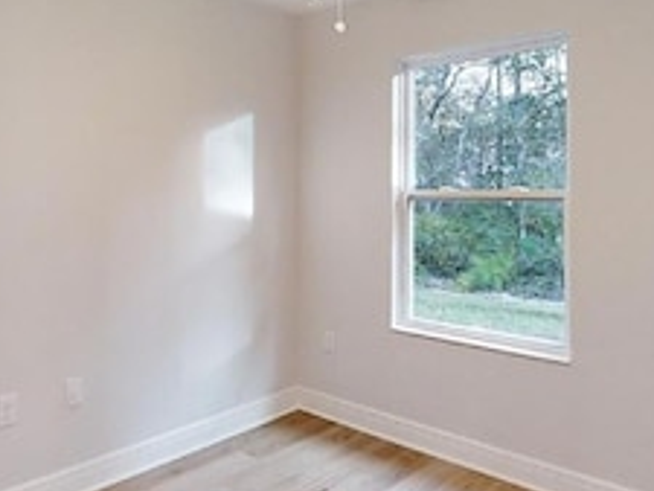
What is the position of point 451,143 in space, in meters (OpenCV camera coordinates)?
(0.57, -0.50, 3.41)

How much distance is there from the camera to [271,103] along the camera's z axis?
11.9ft

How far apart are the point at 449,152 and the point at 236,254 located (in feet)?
3.77

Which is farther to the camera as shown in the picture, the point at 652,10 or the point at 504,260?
the point at 504,260

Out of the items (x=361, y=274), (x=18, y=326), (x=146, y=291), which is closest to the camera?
(x=18, y=326)

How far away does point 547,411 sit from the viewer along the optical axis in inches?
121

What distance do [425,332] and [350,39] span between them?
59.9 inches

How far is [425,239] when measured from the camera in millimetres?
3531

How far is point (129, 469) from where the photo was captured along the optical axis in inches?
117

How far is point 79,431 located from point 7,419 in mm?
343

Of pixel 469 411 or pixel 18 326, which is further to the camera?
pixel 469 411

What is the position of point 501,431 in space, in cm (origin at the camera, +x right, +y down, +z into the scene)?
(71, 78, 321)

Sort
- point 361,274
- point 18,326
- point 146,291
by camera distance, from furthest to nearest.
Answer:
point 361,274 > point 146,291 > point 18,326

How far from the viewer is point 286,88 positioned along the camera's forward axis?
3.72 metres

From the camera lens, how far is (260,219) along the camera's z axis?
3627 mm

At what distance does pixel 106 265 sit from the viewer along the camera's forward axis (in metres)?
2.83

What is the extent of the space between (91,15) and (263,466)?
2.08m

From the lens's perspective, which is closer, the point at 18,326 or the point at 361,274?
the point at 18,326

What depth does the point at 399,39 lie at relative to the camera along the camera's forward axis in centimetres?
339

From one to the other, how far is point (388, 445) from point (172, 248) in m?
1.40

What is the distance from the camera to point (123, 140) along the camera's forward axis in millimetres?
2853

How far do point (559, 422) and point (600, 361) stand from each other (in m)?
0.31

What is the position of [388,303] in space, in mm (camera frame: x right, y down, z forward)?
(268, 269, 3567)
